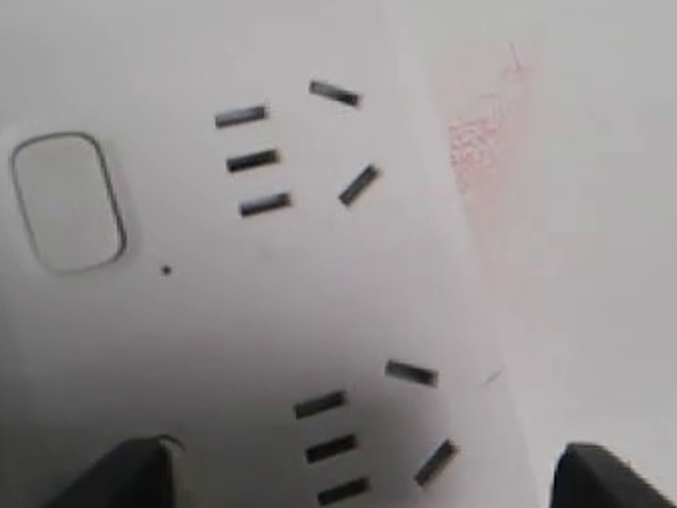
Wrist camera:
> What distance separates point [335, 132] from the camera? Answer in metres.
about 0.141 m
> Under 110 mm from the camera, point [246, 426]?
no
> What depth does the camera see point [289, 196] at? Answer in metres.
about 0.138 m
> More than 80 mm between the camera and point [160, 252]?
yes
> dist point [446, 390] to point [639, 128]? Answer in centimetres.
about 8.1 cm
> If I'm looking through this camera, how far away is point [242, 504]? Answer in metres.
about 0.134 m
